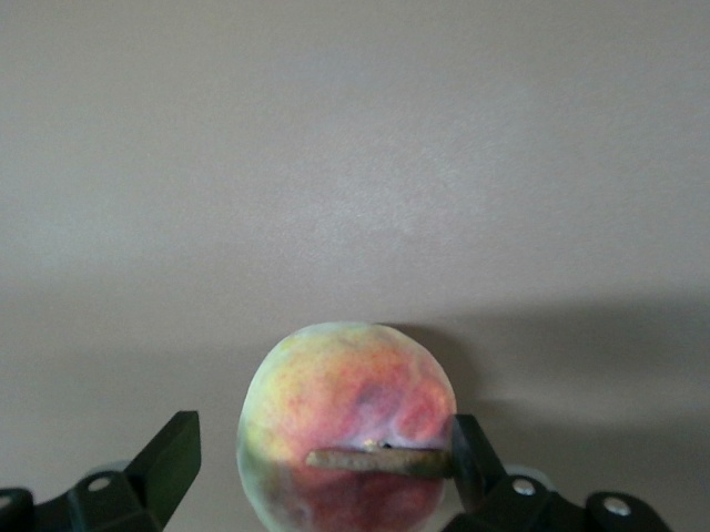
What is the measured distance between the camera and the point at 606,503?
0.096 m

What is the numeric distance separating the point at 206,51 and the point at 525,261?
0.189 meters

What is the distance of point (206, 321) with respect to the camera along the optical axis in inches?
8.75

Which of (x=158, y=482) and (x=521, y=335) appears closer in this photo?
(x=158, y=482)

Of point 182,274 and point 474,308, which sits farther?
point 182,274

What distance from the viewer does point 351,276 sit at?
0.652ft

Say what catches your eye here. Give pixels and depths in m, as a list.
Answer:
- peach (346, 417): 0.131 m

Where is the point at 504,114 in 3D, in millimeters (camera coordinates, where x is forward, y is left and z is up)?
(178, -61, 64)

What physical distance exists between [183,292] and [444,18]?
18.2cm

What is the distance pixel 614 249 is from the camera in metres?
0.166

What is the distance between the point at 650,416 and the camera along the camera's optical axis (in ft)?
0.534

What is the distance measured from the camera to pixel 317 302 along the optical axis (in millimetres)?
204

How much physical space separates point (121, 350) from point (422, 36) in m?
0.226

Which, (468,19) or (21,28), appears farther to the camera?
(21,28)

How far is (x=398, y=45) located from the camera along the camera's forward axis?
0.627 ft

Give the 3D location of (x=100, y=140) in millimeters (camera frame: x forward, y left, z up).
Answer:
(243, 147, 73)

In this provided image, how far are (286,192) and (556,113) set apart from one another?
0.123 metres

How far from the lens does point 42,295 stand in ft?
0.849
